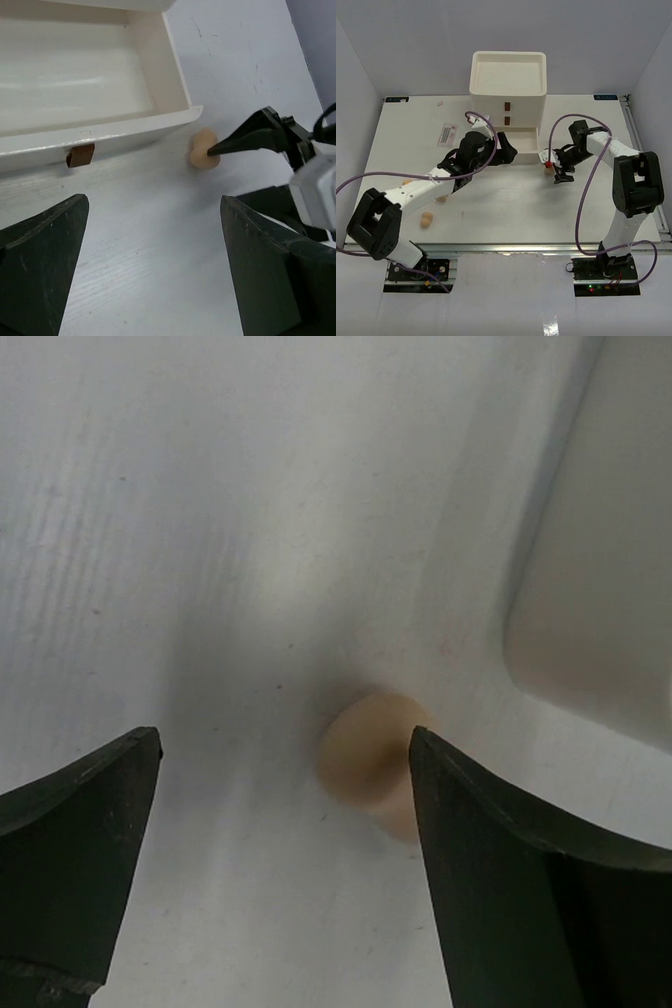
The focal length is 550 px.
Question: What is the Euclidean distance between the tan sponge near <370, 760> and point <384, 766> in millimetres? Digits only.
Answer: 4

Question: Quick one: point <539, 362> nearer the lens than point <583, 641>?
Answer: nope

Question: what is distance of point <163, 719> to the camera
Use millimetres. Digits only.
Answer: 174

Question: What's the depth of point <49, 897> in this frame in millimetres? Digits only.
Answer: 86

